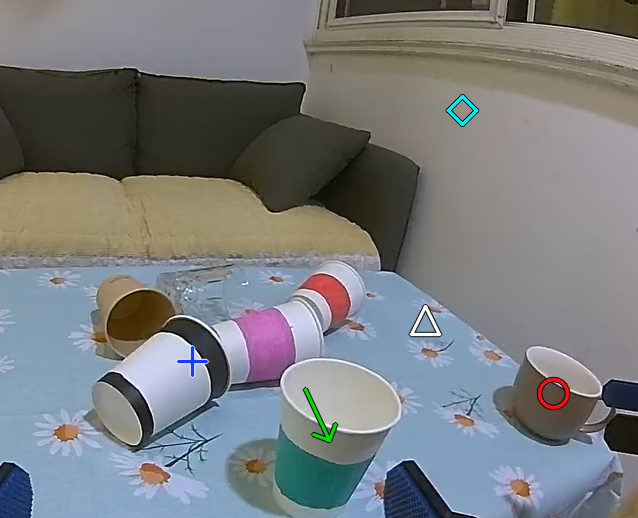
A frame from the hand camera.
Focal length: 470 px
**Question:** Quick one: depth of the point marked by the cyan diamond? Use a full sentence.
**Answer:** The estimated depth of the point marked by the cyan diamond from the camera is 1.07 m.

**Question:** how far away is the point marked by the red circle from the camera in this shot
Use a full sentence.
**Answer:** The distance between the camera and the point marked by the red circle comes out to 0.41 m.

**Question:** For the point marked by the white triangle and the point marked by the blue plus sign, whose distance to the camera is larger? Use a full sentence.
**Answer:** Of the point marked by the white triangle and the point marked by the blue plus sign, the camera is farther from the point marked by the white triangle.

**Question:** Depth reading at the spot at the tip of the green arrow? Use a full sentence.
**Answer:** The depth at the spot at the tip of the green arrow is 0.24 m.

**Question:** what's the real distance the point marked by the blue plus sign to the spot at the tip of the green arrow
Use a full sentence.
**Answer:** From the point marked by the blue plus sign to the spot at the tip of the green arrow it is 0.13 m.

